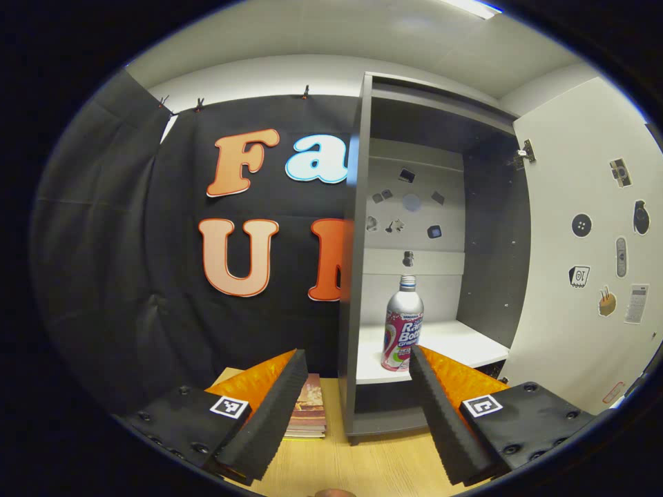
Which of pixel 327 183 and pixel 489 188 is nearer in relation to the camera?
pixel 489 188

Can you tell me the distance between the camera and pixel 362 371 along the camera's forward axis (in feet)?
1.073

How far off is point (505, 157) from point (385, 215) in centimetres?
36.6

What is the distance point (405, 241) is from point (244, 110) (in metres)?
0.879

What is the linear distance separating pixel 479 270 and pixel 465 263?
7.1cm

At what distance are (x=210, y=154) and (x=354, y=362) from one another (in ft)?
2.903

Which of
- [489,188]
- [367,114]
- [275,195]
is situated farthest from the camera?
[275,195]

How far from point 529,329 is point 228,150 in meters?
1.072

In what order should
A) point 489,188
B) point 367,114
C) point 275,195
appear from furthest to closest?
1. point 275,195
2. point 489,188
3. point 367,114

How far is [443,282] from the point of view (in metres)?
0.564

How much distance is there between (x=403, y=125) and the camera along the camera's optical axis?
0.444 meters

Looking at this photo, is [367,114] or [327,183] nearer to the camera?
[367,114]

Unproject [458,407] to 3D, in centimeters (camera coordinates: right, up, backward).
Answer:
(5.3, -8.0, -6.0)

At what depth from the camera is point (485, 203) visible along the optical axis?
0.464 metres

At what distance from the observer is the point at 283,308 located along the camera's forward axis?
2.387 ft

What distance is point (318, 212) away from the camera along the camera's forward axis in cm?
72.0

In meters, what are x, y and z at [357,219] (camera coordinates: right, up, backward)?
(0.032, 0.042, -0.274)

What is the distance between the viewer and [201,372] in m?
0.721

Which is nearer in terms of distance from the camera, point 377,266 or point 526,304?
point 526,304

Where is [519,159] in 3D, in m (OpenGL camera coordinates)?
(0.397, 0.225, -0.308)

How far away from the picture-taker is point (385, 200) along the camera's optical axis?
57.1cm

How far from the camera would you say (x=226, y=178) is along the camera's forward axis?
2.298 ft

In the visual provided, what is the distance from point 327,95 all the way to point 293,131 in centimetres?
28.2
